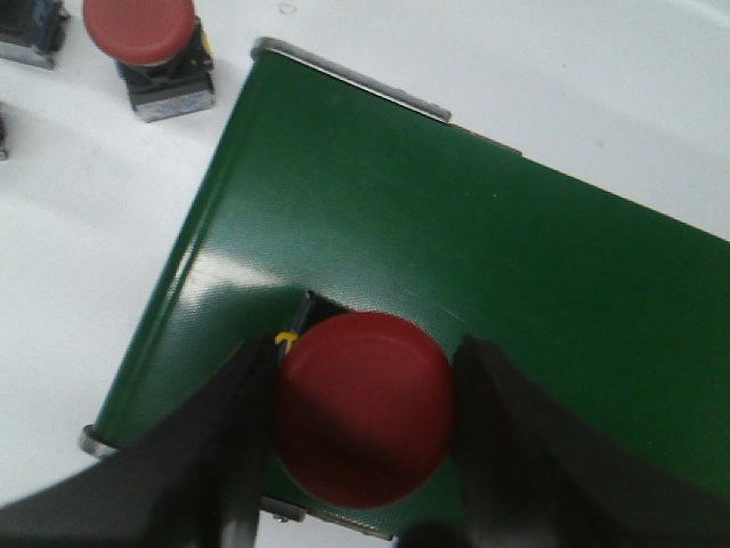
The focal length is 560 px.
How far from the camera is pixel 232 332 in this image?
199 millimetres

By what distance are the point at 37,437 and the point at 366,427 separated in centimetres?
20.4

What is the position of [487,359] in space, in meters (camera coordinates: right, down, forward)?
(0.024, 0.022, 0.110)

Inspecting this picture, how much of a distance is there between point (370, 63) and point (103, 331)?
0.604 feet

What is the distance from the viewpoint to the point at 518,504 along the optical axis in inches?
3.36

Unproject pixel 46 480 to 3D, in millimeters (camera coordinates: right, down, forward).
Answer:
(-140, 101, 247)

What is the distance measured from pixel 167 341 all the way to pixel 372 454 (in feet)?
0.361

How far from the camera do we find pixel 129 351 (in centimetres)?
19.7

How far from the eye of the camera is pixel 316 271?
0.206 meters

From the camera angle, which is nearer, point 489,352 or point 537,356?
point 489,352

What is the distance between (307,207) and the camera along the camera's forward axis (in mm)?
208

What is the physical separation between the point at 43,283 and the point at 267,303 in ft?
0.402

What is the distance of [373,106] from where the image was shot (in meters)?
0.216

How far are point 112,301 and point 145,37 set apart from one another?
122 millimetres

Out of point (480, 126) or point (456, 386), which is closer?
point (456, 386)

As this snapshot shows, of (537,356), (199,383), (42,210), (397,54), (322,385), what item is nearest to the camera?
(322,385)

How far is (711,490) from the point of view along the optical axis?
0.219m

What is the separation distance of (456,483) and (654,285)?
111 millimetres

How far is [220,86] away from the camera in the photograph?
0.278 metres

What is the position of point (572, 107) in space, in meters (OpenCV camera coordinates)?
(0.112, -0.077, 0.307)

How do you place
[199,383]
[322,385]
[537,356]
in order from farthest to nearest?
[537,356], [199,383], [322,385]

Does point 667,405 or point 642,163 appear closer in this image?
point 667,405

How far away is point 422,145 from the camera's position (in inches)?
8.55
